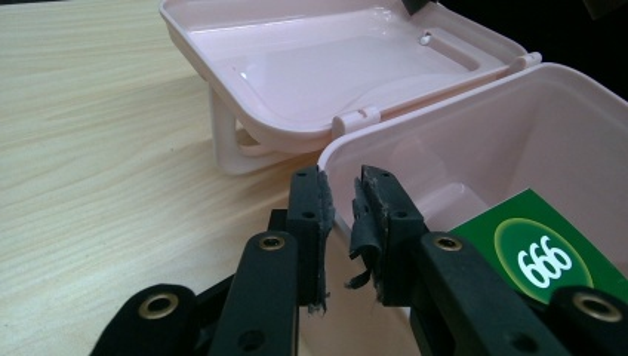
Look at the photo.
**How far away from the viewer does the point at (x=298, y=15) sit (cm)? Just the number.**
27

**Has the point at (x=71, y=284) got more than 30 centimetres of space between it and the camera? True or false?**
False.

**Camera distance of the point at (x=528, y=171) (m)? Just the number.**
0.25

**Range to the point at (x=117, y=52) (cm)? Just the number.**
32

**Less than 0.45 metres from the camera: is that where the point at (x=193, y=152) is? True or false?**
True.

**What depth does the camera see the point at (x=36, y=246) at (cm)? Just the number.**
20

